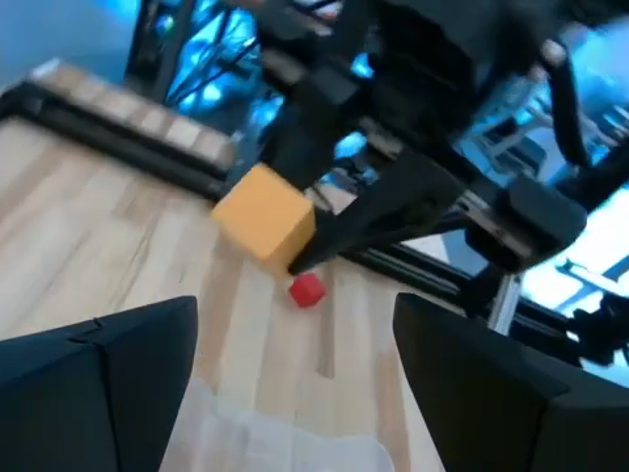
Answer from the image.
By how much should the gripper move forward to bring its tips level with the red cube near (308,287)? 37.0 centimeters
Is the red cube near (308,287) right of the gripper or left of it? right
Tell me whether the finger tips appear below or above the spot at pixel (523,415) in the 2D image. above
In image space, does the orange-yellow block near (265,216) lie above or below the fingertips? above
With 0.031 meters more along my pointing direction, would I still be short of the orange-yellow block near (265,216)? yes
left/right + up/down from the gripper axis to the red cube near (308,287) 5.2 centimeters right; 17.5 centimeters down
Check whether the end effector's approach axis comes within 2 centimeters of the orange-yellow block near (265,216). yes
